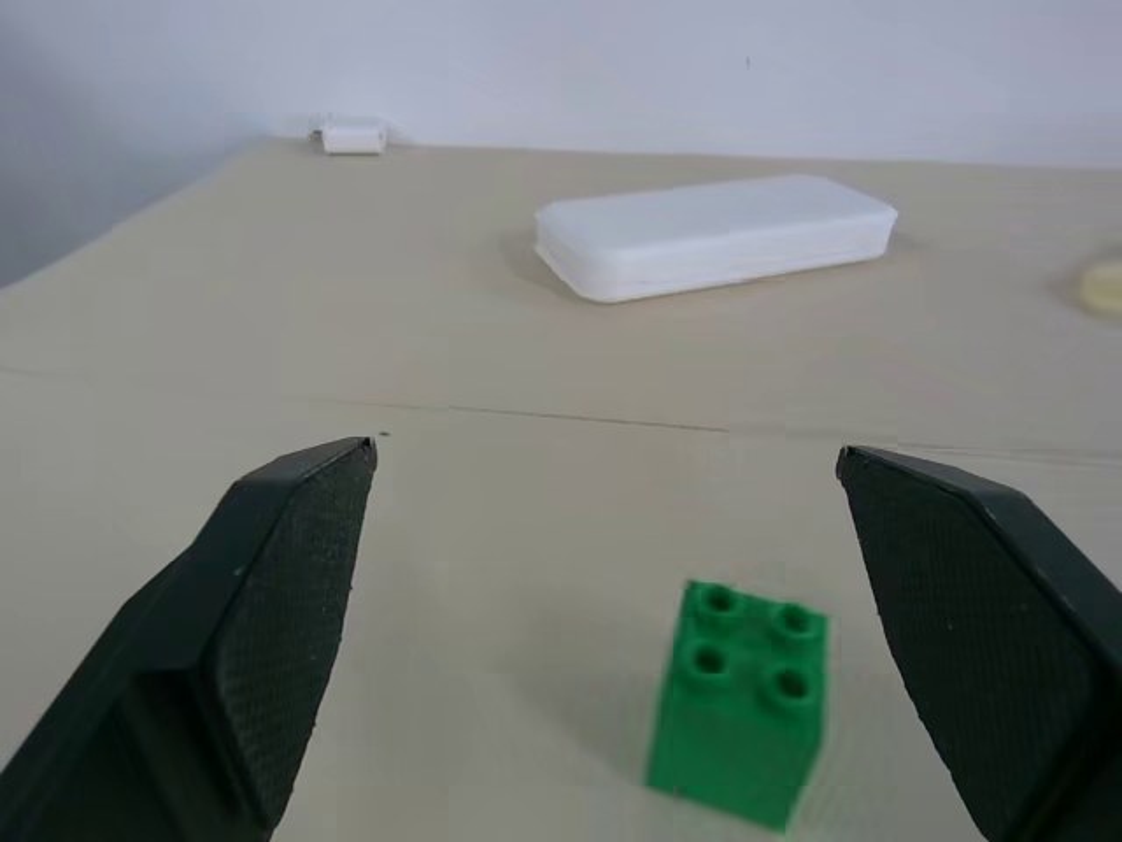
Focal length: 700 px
(1) Compared to 1.5 cm, is the green cube wider?
Options: Yes | No
Solution: Yes
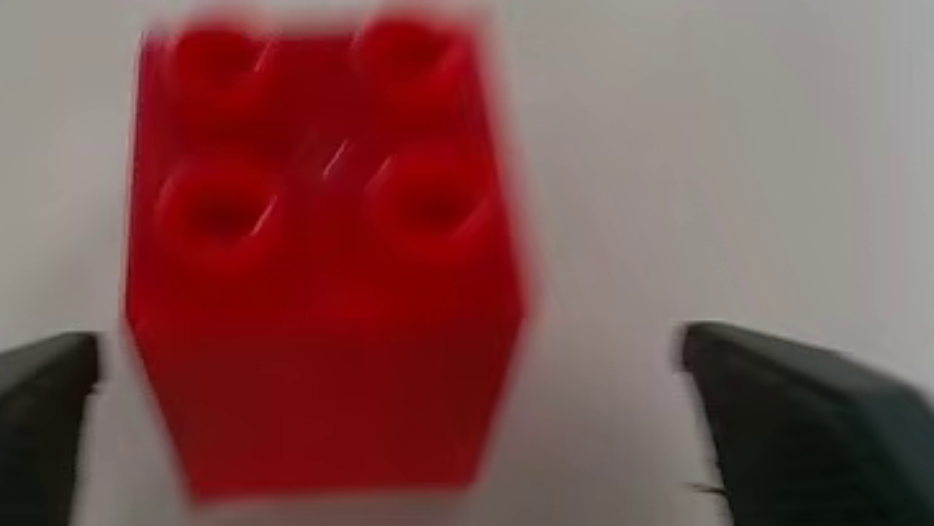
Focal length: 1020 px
(2) Compared to 5 cm, is the red cube wider?
Options: Yes | No
Solution: No
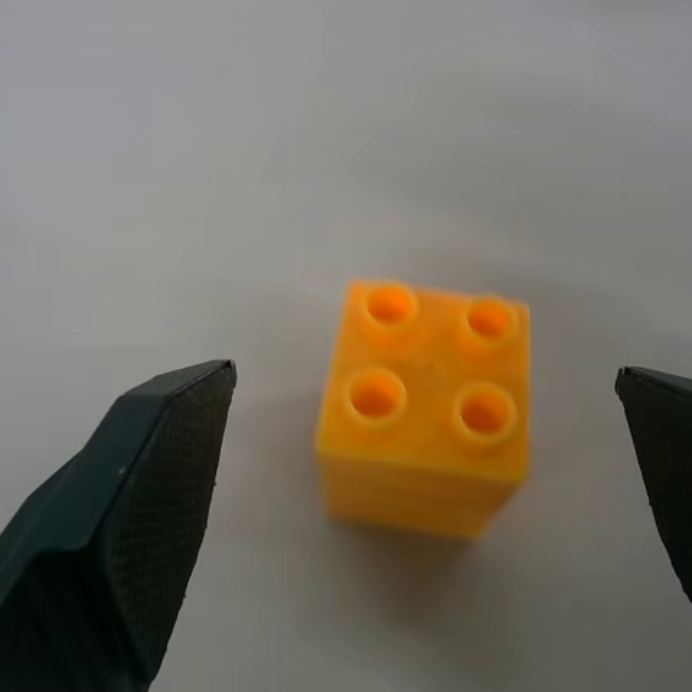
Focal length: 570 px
(3) Compared to 4.6 cm, is the orange-yellow cube wider?
Options: Yes | No
Solution: No
